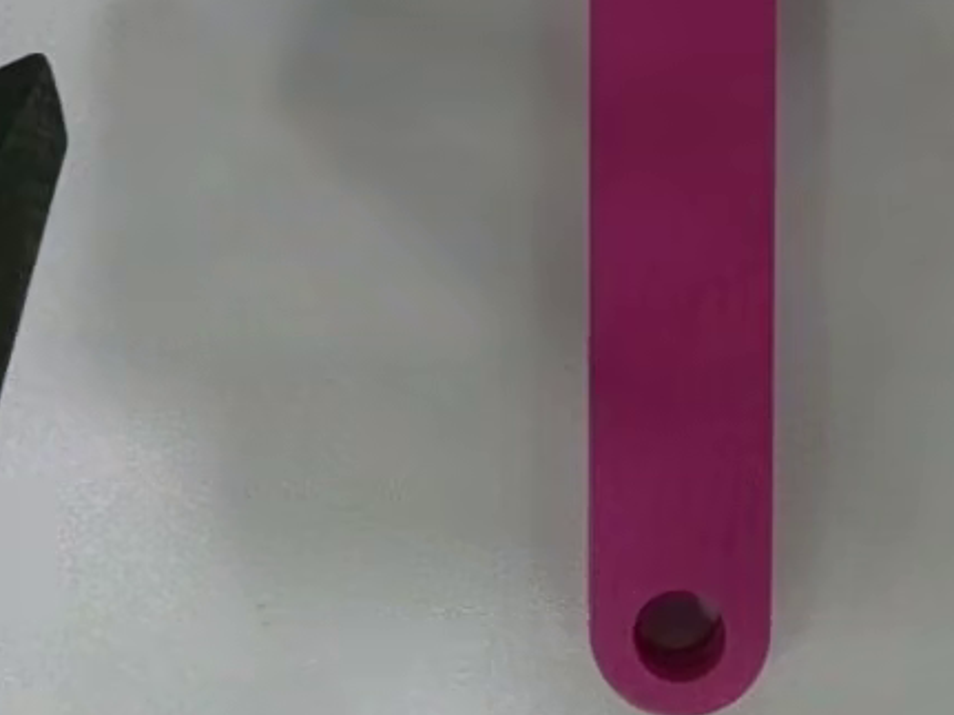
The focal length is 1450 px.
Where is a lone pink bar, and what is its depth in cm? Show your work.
Location: (685, 45)
Endpoints: (587, 46), (778, 46)
Span in the image = 778 − 587 = 191 px
Actual span ≈ 1.8 cm
Distance from the camera = focal length × actual span / span in the image = 1450 × 1.8 / 191 = 13.7 cm
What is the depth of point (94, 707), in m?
0.15
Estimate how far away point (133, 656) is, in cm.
15.1
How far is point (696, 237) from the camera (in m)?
0.14
